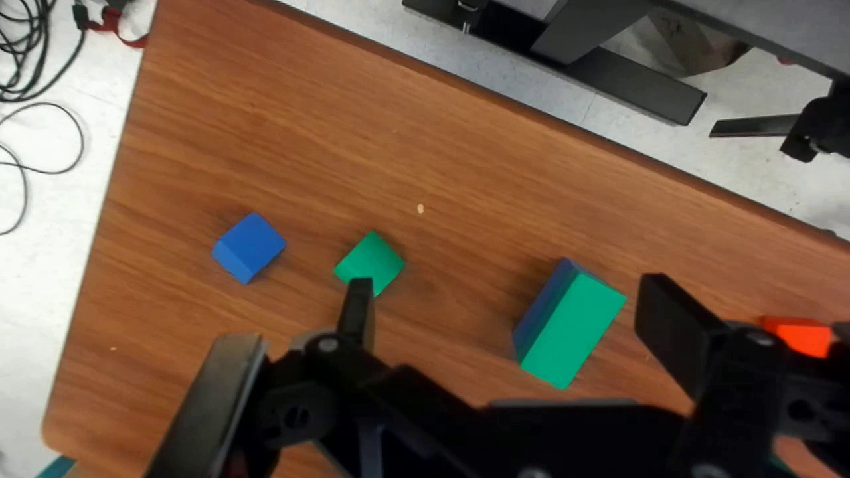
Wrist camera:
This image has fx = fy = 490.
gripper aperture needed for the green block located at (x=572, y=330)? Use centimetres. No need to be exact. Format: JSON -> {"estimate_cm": 5}
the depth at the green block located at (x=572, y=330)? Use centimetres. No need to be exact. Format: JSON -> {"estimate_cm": 27}
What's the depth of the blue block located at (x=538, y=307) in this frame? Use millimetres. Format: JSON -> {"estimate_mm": 295}
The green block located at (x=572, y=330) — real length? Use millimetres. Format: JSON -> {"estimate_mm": 66}
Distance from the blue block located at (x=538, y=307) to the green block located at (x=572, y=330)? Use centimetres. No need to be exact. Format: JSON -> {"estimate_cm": 3}
